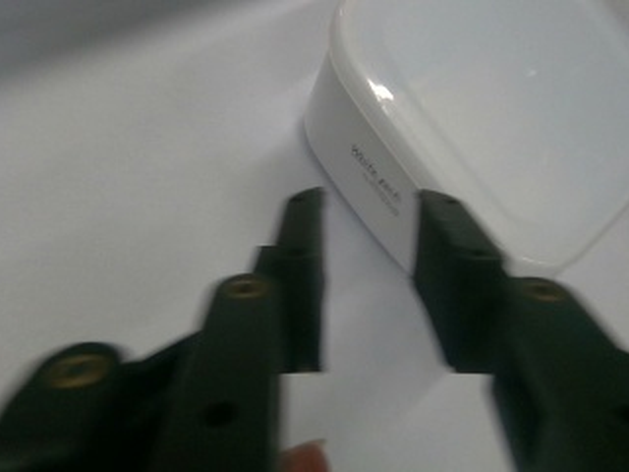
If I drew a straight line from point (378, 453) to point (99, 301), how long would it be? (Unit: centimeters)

11.4

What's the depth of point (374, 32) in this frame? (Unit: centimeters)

12.9

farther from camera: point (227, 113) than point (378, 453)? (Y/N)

Y

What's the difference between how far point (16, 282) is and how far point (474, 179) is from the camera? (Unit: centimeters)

2.4

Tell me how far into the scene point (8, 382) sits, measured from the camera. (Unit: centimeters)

13.7

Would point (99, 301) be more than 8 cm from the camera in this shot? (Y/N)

Y

